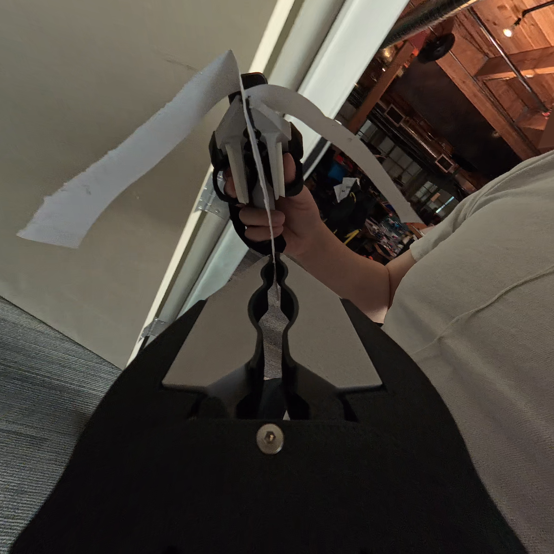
1. Is the point at (507, 113) nearer than 200 centimeters to the camera or not?
nope
2. Compare the depth of the point at (155, 219) and the point at (180, 5); which is closer to the camera?
The point at (180, 5) is closer to the camera.
3. Can you measure the point at (359, 26) to the point at (206, 245) (cm)?
Around 56.8 centimeters, point to point.
4. Distance, the point at (155, 219) to the point at (3, 34) (cm)?
About 43.5 centimeters, straight-line.
5. The point at (3, 34) or the point at (359, 26), which one's closer?
The point at (359, 26) is closer.
6. Report the depth value at the point at (454, 111). [cm]
Somewhere near 439.5 centimeters.
7. How far off is the point at (206, 245) from whoever took this picture (cm)?
Roughly 69.0 centimeters.
